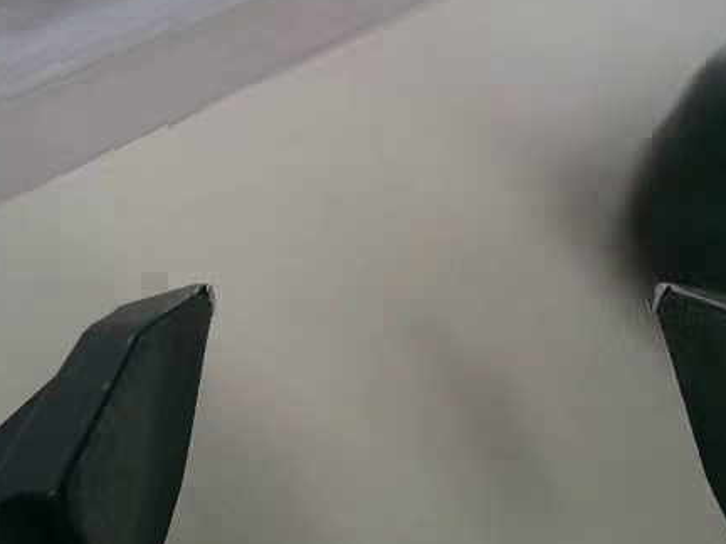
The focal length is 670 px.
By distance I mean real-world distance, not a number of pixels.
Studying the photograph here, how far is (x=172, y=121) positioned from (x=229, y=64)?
33 millimetres

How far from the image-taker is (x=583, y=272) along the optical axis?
161mm

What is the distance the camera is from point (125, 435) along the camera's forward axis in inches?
2.72

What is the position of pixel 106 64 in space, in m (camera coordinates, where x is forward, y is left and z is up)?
(0.218, 0.084, 0.068)

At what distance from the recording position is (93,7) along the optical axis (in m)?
0.238

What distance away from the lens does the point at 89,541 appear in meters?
0.062

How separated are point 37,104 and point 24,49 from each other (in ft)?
0.101

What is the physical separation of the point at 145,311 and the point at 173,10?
0.189 metres

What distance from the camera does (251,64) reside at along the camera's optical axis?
0.720ft

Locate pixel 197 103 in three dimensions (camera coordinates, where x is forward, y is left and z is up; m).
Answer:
(0.207, 0.051, 0.052)

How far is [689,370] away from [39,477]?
82 millimetres

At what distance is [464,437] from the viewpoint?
0.442 ft

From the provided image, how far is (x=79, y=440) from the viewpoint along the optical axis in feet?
0.203

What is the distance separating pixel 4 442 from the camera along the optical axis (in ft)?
0.207

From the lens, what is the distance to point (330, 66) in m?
0.219

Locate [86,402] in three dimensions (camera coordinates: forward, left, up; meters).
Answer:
(0.066, 0.027, -0.013)
